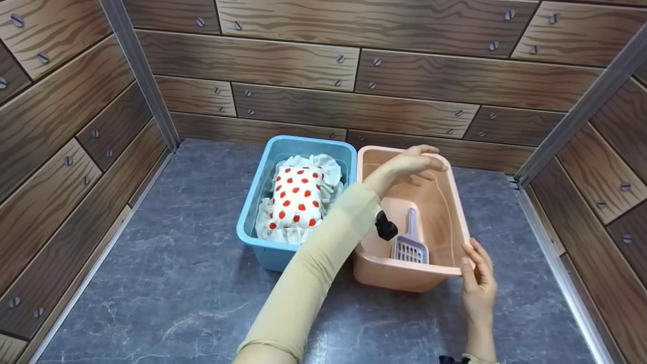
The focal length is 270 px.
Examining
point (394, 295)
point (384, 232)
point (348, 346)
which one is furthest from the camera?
point (394, 295)

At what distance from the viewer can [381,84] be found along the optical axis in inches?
29.27

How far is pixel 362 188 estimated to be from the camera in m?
0.448

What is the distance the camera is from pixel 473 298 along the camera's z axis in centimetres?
46.8

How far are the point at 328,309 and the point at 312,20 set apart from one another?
0.661 metres

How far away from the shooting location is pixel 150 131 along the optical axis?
0.862 m

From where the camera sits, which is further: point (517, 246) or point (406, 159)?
point (517, 246)

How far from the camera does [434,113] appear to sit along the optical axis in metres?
0.795

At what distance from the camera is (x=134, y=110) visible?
78.6 centimetres

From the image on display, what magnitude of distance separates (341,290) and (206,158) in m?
0.590

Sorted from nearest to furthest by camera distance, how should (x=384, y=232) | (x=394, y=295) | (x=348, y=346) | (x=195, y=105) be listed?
1. (x=384, y=232)
2. (x=348, y=346)
3. (x=394, y=295)
4. (x=195, y=105)

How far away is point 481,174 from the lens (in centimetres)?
90.7

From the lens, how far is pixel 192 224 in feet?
2.422

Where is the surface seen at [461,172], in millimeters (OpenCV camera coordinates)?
(491, -11, 911)

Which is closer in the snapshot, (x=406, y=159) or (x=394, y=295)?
(x=406, y=159)

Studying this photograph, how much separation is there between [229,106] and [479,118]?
743 millimetres

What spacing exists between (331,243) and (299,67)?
1.677ft

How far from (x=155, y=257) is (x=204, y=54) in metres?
0.541

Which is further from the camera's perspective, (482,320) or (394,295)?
(394,295)

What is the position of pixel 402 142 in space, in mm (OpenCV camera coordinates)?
(287, -107, 879)

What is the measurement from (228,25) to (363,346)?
2.599ft

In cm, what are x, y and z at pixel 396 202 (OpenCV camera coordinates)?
(24.0, 7.6, 79.0)

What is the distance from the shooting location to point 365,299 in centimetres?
62.3
